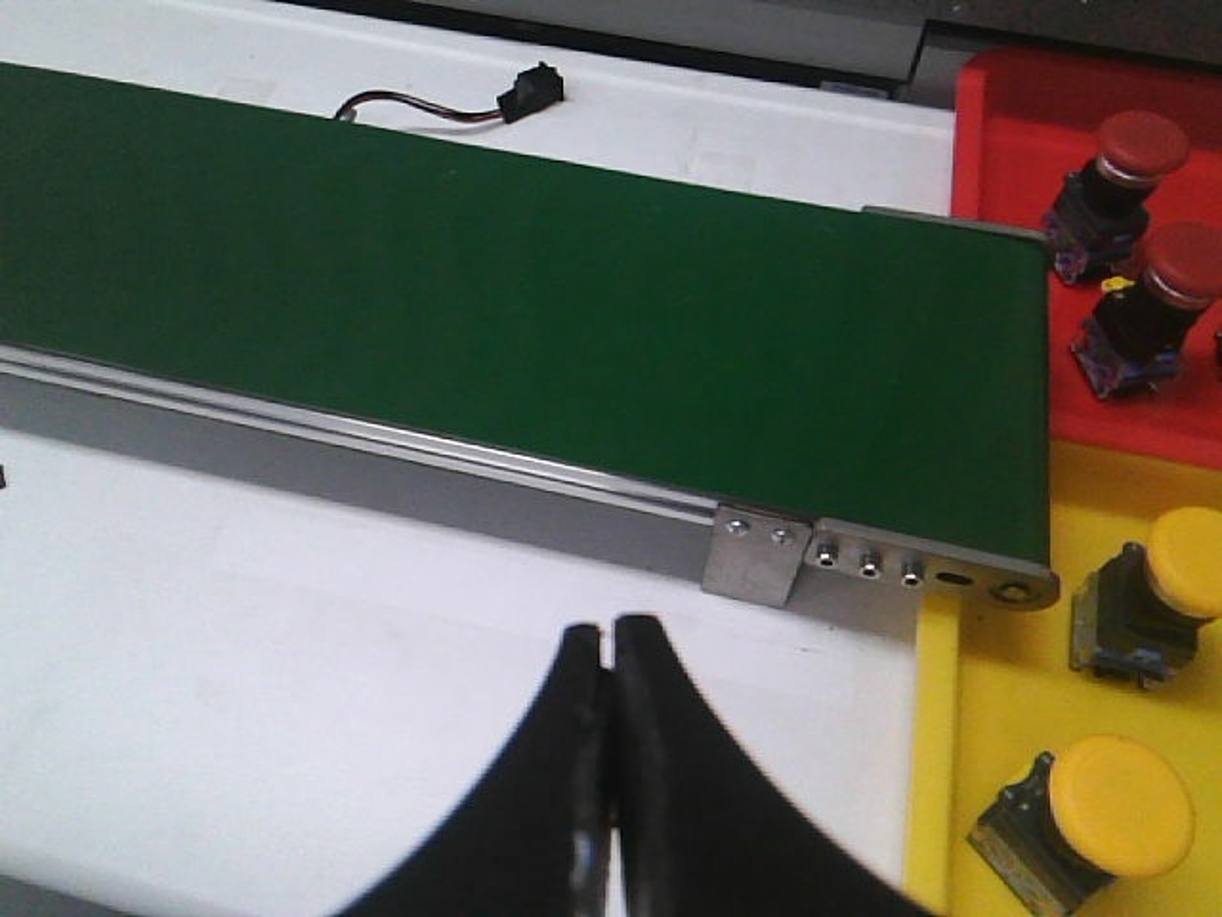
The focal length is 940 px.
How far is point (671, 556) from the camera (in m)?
0.39
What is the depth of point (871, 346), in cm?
35.6
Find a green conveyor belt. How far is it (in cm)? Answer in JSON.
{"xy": [812, 362], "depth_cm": 35.3}
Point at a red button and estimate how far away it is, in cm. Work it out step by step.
Position in the image: (1142, 144)
Opposite edges: (1100, 144), (1188, 144)
Size in the image = 1188 - 1100 = 88 px
True size: about 3.6 cm
Depth = focal length * true size / size in the image = 940 * 3.6 / 88 = 38.5 cm
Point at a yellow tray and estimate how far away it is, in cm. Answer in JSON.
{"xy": [999, 692], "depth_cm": 35.3}
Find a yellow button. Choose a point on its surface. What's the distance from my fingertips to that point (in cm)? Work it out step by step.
Where the fingertips would meet: pixel (629, 694), depth: about 11.7 cm
Yellow button: pixel (1121, 807), depth: about 26.0 cm
Ahead = object depth - fingertip depth = 26.0 - 11.7 = 14.3 cm
Right of the fingertips: about 13.8 cm
Down from the fingertips: about 6.9 cm
Total distance = sqrt(ahead^2 + right^2 + down^2) = sqrt(14.3^2 + 13.8^2 + 6.9^2) = 21.0 cm
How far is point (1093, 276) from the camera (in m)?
0.46
